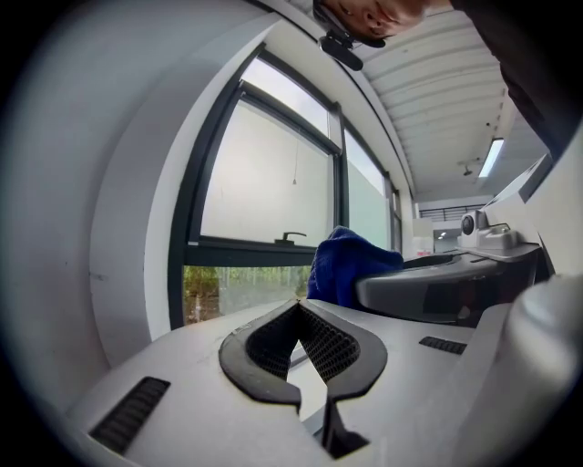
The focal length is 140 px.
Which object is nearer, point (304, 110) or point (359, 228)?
point (304, 110)

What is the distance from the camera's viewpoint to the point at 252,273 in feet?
2.139

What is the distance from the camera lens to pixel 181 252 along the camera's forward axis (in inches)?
13.47

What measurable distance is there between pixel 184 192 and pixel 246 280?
0.467 metres

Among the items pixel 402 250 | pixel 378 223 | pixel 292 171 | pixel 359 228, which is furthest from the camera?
pixel 402 250

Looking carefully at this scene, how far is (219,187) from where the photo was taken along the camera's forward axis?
0.516 meters

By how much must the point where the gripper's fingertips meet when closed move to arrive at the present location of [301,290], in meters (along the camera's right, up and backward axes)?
(0.017, -0.322, -0.738)

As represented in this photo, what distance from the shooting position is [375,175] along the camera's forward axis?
1.867m

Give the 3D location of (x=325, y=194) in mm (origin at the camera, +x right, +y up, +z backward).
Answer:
(208, 275, -972)

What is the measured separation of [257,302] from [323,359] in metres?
0.689

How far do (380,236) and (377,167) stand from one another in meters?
1.162

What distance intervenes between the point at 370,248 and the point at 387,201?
2.637m

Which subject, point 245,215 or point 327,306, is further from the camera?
point 245,215

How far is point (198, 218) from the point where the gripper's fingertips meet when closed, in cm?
45.5

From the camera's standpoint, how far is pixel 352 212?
1.212 metres

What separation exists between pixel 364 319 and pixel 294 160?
0.865 metres

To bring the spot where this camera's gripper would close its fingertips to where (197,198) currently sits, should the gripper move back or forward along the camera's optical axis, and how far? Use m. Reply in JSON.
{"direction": "forward", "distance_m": 0.285}

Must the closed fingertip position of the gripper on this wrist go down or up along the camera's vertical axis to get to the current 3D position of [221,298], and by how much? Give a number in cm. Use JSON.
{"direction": "down", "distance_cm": 25.1}

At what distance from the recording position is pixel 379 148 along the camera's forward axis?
1620 mm

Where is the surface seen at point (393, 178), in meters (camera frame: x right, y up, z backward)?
(1.896, 1.062, -2.271)

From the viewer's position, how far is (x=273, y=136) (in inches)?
26.87

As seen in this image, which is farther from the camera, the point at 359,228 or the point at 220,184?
the point at 359,228

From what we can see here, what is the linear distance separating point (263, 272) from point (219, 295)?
24.4 centimetres

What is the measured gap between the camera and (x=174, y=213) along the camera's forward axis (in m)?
0.331

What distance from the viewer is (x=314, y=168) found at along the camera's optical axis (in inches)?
35.33

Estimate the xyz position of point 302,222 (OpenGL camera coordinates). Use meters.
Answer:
(0.034, 0.062, -0.815)

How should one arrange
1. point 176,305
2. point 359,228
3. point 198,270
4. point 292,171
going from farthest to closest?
point 359,228
point 292,171
point 198,270
point 176,305
